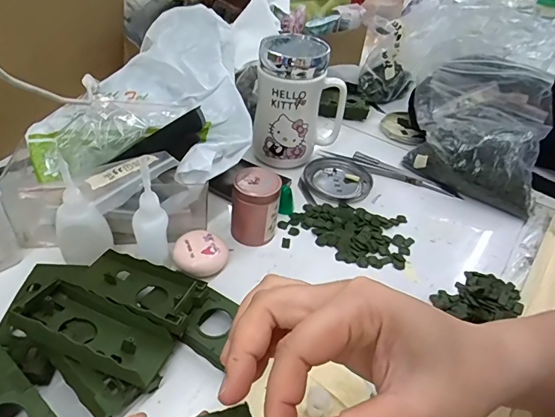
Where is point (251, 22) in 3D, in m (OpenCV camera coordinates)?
(-0.036, -0.256, 0.592)

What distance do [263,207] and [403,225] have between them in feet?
0.55

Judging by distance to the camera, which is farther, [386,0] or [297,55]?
[386,0]

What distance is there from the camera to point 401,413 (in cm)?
17.7

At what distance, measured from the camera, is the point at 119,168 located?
1.152 ft

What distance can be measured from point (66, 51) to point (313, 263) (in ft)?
1.30

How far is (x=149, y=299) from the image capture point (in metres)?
0.35

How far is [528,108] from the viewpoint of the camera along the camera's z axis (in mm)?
528

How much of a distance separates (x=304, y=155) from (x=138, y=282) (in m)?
0.25

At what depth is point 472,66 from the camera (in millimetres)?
526

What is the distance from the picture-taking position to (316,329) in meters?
0.19

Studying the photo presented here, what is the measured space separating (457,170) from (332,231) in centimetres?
17.4

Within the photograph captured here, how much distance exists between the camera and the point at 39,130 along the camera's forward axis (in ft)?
1.32

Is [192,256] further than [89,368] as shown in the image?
Yes

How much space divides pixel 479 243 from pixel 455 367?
30.2 centimetres

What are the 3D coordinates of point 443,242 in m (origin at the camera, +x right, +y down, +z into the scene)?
(0.172, 0.036, 0.458)

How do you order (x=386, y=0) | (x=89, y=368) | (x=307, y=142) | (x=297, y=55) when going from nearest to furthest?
(x=89, y=368)
(x=297, y=55)
(x=307, y=142)
(x=386, y=0)

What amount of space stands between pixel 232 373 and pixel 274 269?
21.6 centimetres

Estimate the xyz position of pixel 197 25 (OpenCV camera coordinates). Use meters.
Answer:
(-0.089, -0.202, 0.471)

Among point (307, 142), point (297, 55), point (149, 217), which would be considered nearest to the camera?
point (149, 217)

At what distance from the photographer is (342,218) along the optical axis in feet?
1.50

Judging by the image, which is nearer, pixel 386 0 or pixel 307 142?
pixel 307 142

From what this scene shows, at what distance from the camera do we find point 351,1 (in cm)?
73.4
